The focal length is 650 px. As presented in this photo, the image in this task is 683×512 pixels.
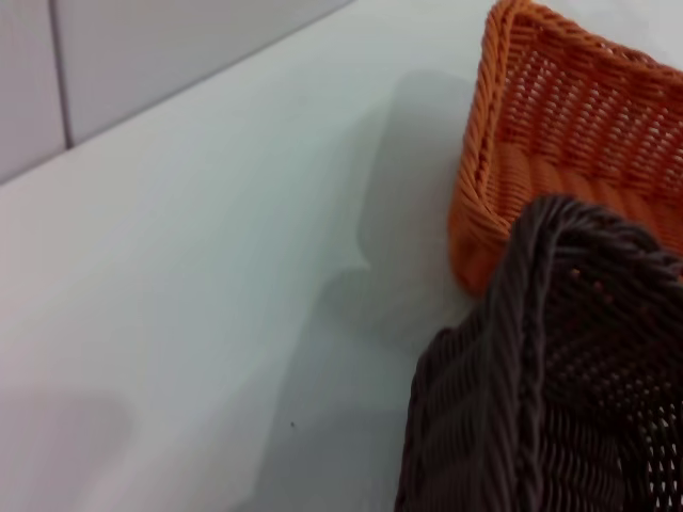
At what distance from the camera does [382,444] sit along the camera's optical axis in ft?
1.076

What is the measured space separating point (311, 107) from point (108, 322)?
20.7 centimetres

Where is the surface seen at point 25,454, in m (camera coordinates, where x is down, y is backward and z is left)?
(0.085, -0.285, 0.134)

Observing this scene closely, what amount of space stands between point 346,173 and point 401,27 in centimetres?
17.2

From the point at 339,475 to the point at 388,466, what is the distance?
0.026 m

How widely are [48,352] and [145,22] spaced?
18.2cm

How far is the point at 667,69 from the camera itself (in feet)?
1.399

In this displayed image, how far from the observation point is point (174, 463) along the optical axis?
0.299 metres

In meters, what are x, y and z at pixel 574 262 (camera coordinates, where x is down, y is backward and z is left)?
(0.002, -0.282, -0.103)

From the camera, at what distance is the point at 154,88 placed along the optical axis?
0.401 metres

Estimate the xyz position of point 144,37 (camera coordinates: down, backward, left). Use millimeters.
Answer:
(-123, -364, 105)

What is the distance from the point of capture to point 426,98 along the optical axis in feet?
1.592

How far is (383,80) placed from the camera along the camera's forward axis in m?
0.484

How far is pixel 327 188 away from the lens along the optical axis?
0.413 m

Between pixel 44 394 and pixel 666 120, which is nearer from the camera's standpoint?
pixel 44 394

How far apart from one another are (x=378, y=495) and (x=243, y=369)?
0.090 m

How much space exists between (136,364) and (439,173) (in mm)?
238

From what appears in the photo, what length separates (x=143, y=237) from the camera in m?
0.360

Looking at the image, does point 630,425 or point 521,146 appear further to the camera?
point 521,146

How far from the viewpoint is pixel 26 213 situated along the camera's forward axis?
35.0 centimetres
